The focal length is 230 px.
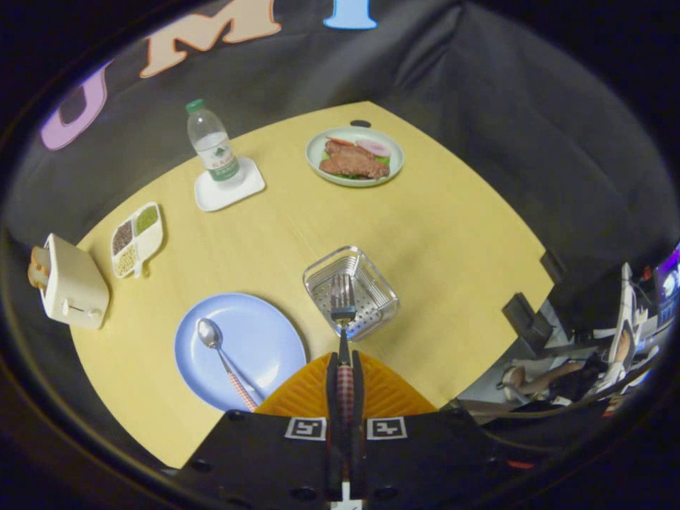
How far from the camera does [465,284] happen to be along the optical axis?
339 mm

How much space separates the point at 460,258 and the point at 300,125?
21.84 inches

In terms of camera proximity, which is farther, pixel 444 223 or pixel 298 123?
pixel 298 123

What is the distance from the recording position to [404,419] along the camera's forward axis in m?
0.06

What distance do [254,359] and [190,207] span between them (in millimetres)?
356

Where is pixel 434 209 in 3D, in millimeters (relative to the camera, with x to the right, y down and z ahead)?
(179, -100, 411)

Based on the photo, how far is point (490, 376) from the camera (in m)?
0.77

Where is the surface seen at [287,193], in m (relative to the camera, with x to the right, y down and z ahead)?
(-0.101, -0.135, 0.424)

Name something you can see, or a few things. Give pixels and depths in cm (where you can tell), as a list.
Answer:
- orange ribbed mat (306, 391): 8.8 cm
- blue plate (241, 351): 28.0 cm
- yellow counter (458, 233): 38.6 cm
- wire cutlery holder (351, 293)

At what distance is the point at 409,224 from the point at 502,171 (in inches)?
20.82

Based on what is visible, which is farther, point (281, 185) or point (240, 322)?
point (281, 185)

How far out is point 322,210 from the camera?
40.7cm

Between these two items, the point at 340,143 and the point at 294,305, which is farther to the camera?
the point at 340,143

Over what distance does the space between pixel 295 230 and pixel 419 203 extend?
23.7cm

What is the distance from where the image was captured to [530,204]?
518 millimetres

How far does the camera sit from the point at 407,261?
14.13 inches

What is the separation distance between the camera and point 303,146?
19.45 inches

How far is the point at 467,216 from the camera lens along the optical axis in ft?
1.33
